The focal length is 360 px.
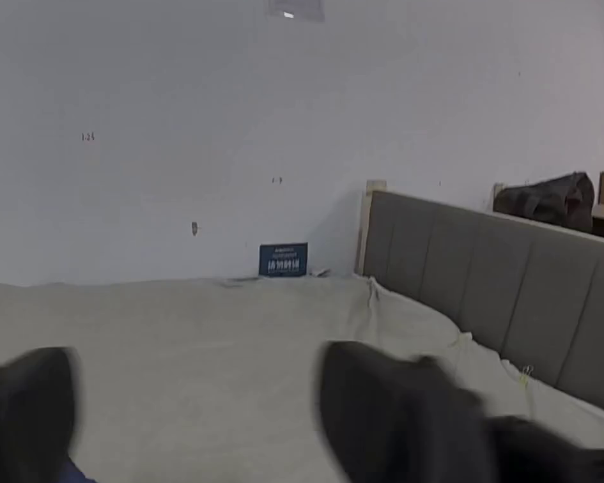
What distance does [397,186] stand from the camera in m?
1.40

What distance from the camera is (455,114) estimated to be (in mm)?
1457

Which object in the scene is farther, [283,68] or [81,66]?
[283,68]

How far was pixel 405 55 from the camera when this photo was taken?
1290mm

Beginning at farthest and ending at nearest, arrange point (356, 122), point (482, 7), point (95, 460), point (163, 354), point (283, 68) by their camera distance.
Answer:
point (482, 7) > point (356, 122) > point (283, 68) > point (163, 354) > point (95, 460)

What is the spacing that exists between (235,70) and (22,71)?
0.68 m

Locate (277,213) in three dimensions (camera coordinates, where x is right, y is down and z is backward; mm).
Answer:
(-80, -92, -1217)

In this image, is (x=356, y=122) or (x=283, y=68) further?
(x=356, y=122)

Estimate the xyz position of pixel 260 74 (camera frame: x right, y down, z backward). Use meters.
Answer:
(-0.116, -0.533, -1.079)

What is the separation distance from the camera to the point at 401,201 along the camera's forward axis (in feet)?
3.56

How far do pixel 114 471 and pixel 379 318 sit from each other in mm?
685

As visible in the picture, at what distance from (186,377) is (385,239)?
0.75m

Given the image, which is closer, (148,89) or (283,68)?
(148,89)

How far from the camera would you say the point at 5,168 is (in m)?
0.82

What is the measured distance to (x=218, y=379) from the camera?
63.9 centimetres

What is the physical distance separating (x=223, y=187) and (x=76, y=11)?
0.74 m

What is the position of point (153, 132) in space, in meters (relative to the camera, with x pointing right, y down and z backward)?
(-0.438, -0.325, -0.988)

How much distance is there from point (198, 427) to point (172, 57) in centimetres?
98.8

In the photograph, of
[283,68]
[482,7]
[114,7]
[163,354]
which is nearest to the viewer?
[163,354]

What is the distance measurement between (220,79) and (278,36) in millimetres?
256

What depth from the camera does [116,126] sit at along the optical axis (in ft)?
3.07

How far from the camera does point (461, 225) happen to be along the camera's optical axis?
0.86m

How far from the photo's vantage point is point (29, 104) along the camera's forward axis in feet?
2.64
